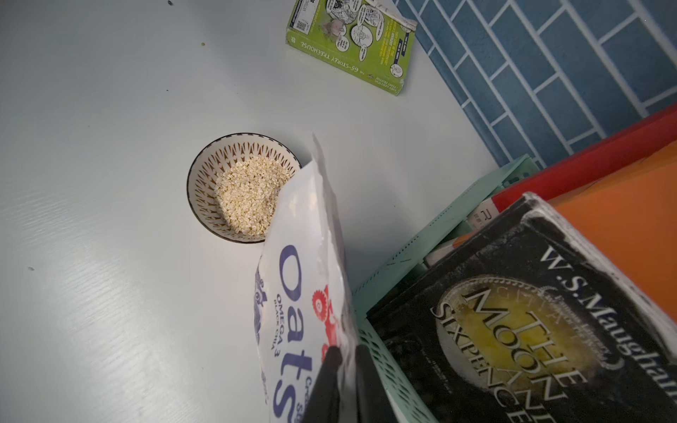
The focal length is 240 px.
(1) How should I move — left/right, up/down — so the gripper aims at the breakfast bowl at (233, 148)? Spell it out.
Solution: Left thirteen centimetres; up three centimetres.
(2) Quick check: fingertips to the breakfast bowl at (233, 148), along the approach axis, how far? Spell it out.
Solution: Twenty-one centimetres.
